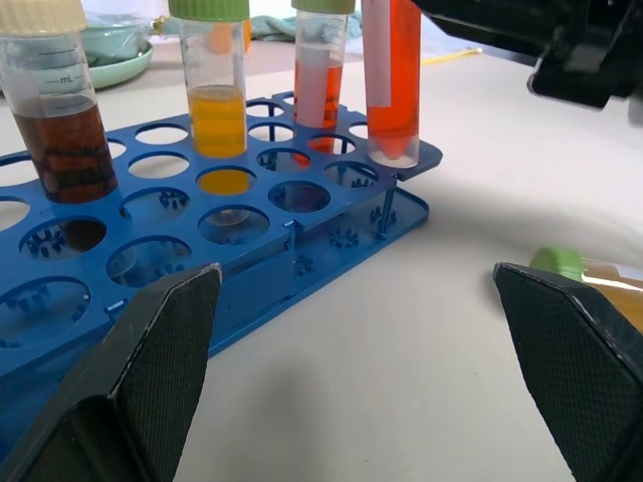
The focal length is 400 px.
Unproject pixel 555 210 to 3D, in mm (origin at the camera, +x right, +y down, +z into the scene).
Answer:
(159, -23, 269)

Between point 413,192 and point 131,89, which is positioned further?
point 131,89

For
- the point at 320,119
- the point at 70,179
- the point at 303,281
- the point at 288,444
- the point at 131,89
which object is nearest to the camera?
the point at 288,444

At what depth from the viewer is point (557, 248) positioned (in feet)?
0.61

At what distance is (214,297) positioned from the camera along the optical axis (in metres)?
0.10

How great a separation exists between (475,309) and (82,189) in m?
0.18

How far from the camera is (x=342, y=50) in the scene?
0.22 metres

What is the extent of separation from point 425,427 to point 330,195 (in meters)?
0.10

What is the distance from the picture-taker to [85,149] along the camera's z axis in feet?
0.51

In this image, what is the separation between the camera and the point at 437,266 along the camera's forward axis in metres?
0.22

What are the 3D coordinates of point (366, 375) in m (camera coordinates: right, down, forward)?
(0.017, 0.052, 0.157)

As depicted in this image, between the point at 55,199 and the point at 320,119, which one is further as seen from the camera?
the point at 320,119

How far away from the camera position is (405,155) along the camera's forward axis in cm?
20.8

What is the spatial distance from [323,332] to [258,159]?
9.7 cm

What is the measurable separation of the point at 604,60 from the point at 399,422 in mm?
146

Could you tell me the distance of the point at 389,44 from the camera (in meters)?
0.18

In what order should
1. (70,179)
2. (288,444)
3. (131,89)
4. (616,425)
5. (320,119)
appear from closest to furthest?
(616,425) → (288,444) → (70,179) → (320,119) → (131,89)

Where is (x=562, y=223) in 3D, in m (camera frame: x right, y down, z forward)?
(0.156, -0.013, 0.257)

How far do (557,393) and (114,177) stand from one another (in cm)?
17.7

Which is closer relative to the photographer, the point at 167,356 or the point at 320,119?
the point at 167,356

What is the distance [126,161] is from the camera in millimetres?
195

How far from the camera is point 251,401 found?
145 mm
